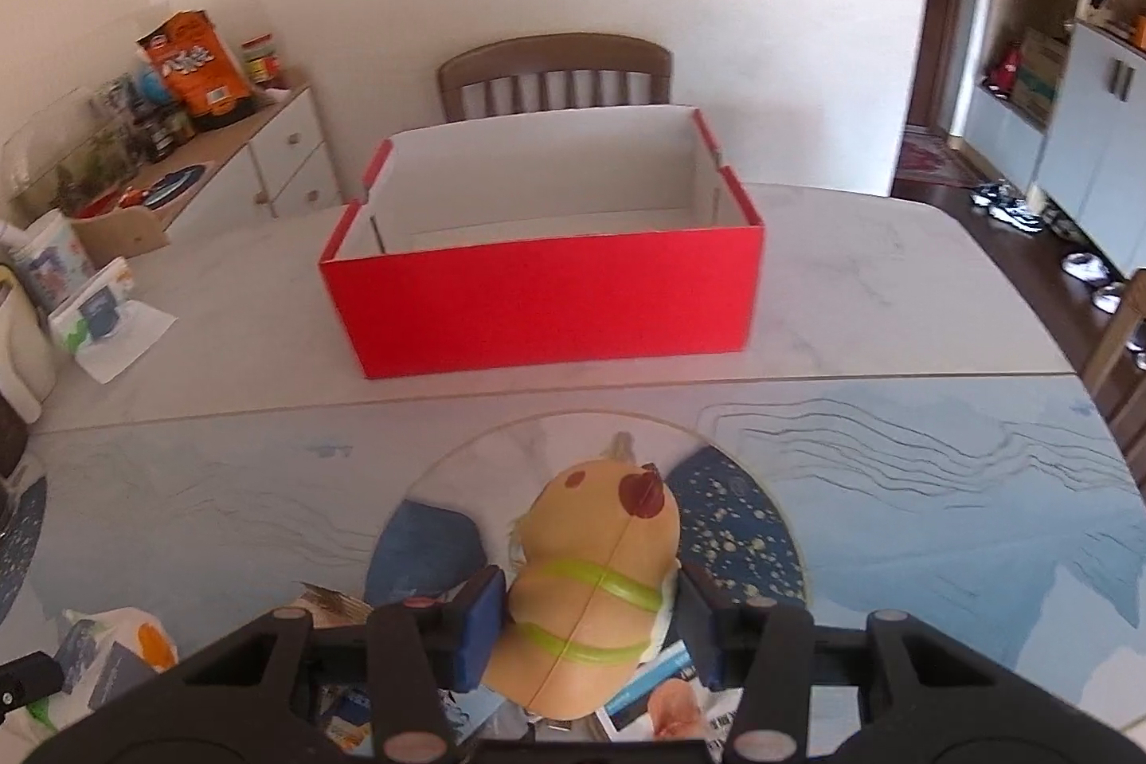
<question>Is this statement false or true: the box at column 466, row 284 is smaller than the tan capybara toy in real life?</question>
<answer>false</answer>
<question>Which one could be packed into the other's tight-fitting case, the tan capybara toy or the box at column 466, row 284?</question>
<answer>the tan capybara toy</answer>
